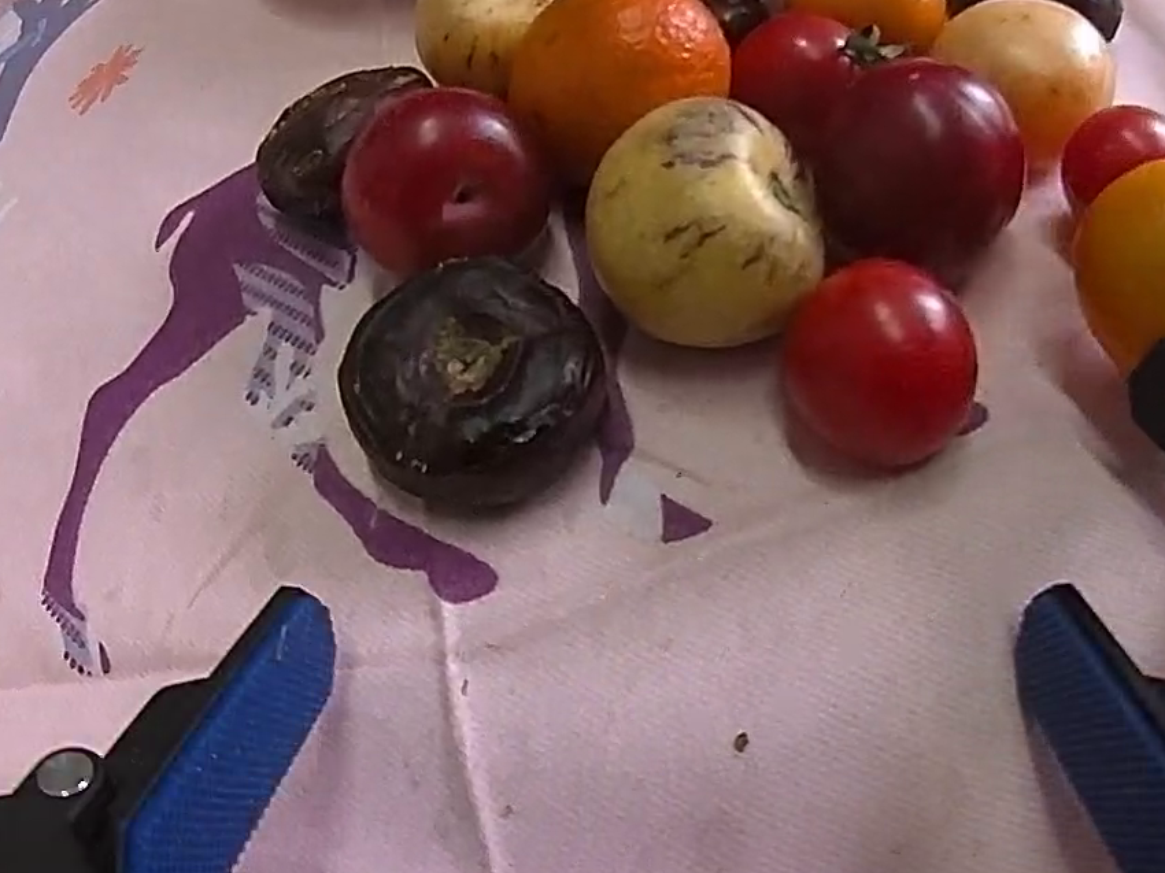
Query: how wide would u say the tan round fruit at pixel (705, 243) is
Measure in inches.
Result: 1.5 inches
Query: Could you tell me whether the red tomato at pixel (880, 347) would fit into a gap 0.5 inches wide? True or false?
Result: false
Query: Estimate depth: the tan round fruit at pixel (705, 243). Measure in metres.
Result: 0.123 metres
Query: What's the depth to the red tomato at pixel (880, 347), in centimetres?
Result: 11.7 centimetres
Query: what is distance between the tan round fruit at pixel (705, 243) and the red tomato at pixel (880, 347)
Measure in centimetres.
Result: 3.0 centimetres
